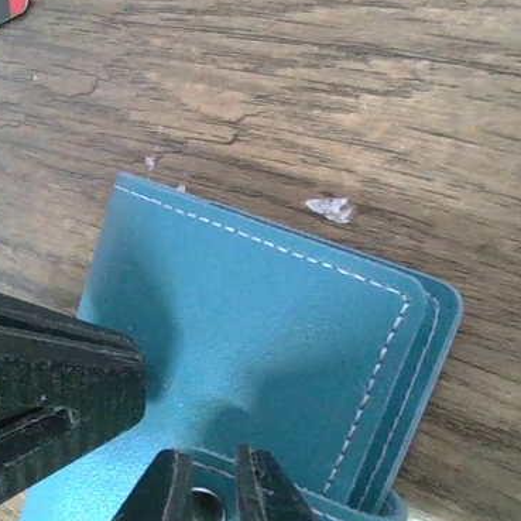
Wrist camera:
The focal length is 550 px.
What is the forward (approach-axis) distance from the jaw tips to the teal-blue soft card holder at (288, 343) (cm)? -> Roughly 1.4 centimeters
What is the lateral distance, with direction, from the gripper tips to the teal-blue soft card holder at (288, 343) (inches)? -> Right 0.5 inches
